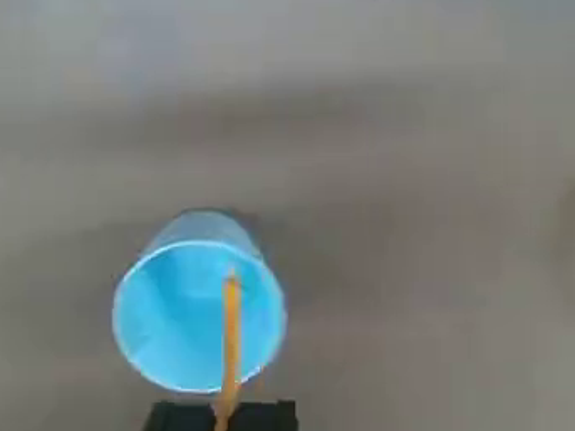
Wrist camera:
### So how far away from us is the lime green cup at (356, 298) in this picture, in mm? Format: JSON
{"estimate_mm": null}

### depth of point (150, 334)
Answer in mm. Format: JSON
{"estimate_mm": 327}

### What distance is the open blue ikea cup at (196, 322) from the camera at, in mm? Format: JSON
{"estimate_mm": 360}

